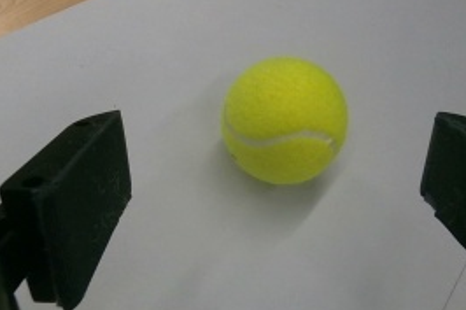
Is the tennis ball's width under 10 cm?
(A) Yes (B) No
(A) Yes
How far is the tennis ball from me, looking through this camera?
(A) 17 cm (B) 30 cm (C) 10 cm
(A) 17 cm
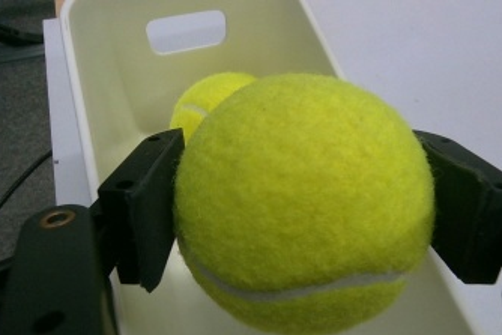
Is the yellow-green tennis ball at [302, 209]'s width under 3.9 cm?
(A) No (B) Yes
(A) No
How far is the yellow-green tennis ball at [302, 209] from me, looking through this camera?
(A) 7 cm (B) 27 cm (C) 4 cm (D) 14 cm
(A) 7 cm
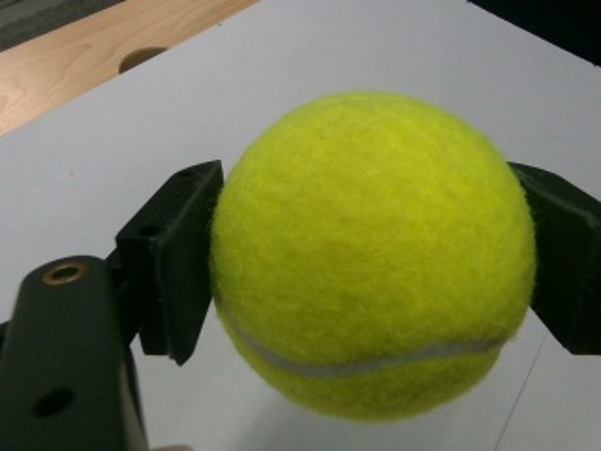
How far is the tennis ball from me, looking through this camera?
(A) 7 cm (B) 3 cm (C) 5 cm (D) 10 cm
(A) 7 cm
